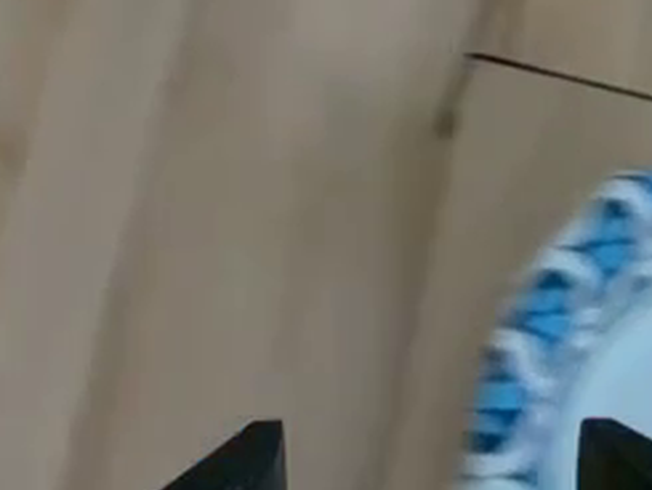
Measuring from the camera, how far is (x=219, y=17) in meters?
0.362

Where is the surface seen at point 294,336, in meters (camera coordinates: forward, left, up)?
(0.321, 0.012, -0.034)

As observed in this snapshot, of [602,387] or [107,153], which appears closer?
[602,387]

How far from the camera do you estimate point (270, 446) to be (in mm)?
97

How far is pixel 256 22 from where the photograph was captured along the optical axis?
0.361m

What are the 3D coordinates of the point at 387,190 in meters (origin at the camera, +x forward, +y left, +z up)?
(0.340, -0.024, 0.021)

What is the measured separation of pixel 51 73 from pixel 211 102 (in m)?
0.064

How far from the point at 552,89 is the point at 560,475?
139mm

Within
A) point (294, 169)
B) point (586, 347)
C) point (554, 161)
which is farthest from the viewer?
point (294, 169)

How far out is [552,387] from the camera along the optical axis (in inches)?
8.95

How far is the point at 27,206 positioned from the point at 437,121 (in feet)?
0.532

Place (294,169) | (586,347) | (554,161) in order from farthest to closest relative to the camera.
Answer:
1. (294,169)
2. (554,161)
3. (586,347)

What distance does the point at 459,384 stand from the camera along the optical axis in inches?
10.72

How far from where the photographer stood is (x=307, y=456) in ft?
1.007

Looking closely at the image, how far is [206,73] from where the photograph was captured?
13.94 inches

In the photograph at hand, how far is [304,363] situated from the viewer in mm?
318

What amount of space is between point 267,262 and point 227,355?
3.8 cm

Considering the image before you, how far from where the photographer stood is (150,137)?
0.345 meters

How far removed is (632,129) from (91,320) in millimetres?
206

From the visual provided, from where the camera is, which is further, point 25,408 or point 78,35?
point 78,35

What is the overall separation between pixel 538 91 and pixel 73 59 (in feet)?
0.600

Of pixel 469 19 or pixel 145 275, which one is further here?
pixel 469 19

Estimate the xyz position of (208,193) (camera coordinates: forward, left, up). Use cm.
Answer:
(33.8, 4.5, 1.9)
